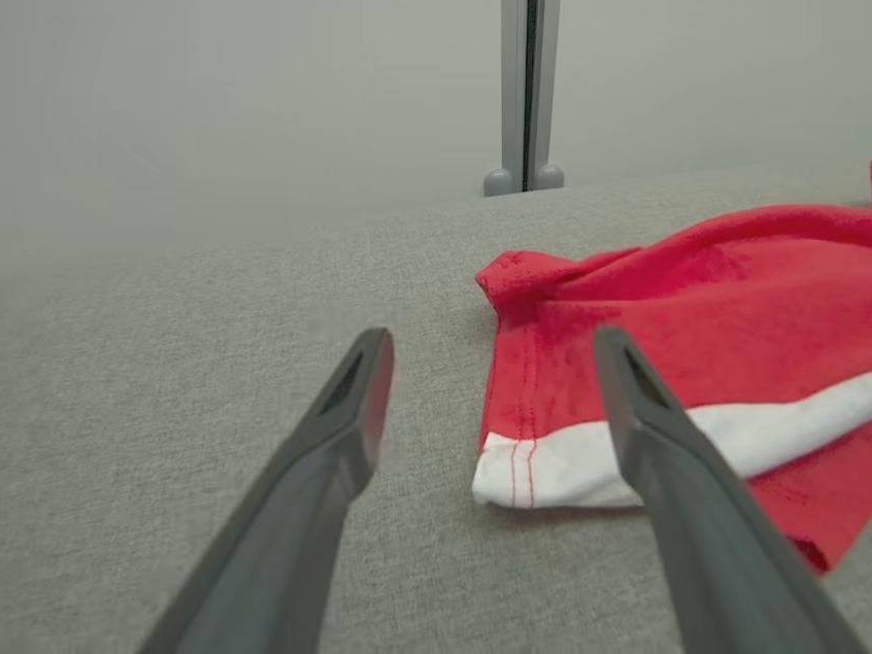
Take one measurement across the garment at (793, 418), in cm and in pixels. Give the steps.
Actual span ≈ 13.7 cm
Edges: (739, 212), (833, 566)
Span in the image = √((833 − 739)² + (566 − 212)²) = 366 px
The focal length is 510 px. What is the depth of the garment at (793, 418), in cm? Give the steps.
Depth = focal length × actual span / span in the image = 510 × 13.7 / 366 = 19.1 cm
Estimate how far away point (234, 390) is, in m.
0.21
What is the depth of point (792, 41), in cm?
66.6
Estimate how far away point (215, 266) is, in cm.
29.3
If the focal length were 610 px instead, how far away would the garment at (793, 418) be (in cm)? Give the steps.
Depth = focal length × actual span / span in the image = 610 × 13.7 / 366 = 22.8 cm
